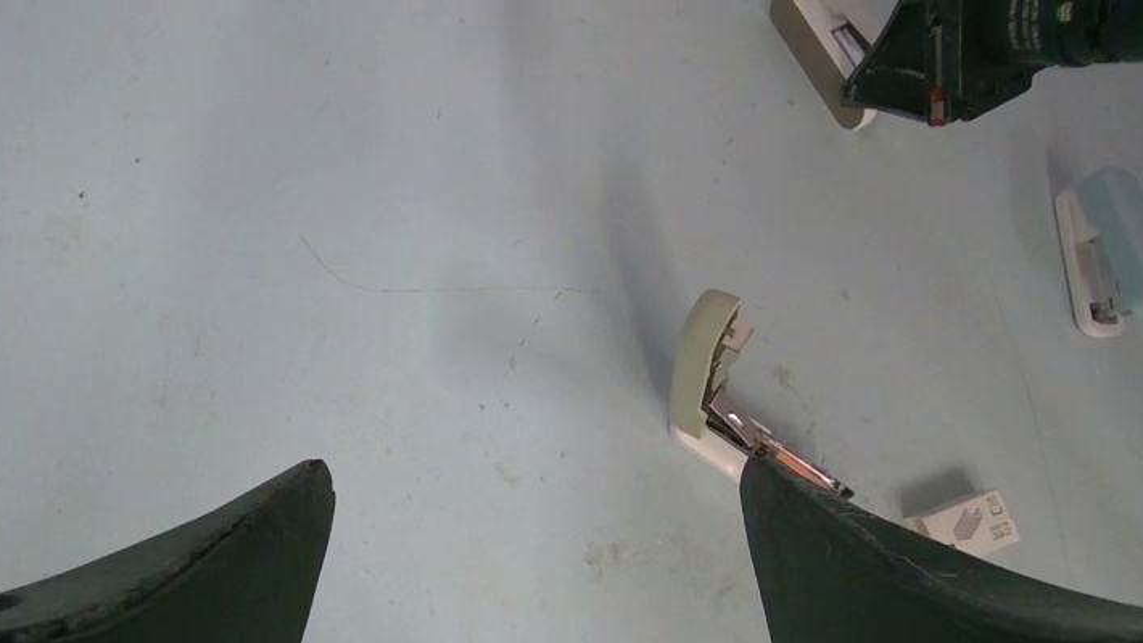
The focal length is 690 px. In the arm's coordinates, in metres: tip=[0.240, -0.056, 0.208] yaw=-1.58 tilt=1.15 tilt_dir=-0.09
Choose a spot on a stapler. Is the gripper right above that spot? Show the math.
Stapler: pixel (715, 427)
Going straight down, the gripper lands at: (467, 529)
Gap right in the picture ~ 0.122 m
Gap up in the picture ~ 0.050 m
Picture right, in the arm's axes = (cos(yaw), sin(yaw)) = (cos(-1.58), sin(-1.58)) = (-0.009, -1.000)
Picture up, in the arm's axes = (-sin(yaw), cos(yaw)) = (1.000, -0.009)
Move = gap right * picture right + gap up * picture up = 0.122 * (-0.009, -1.000) + 0.050 * (1.000, -0.009) = (0.049, -0.122) m
Target = tip + move = (0.240, -0.056) + (0.049, -0.122) = (0.289, -0.178) m
Distance to move = sqrt(0.049**2 + (-0.122)**2) = 0.131 m
Lined up (within 0.02 m)? 0.131 >= 0.02, so no
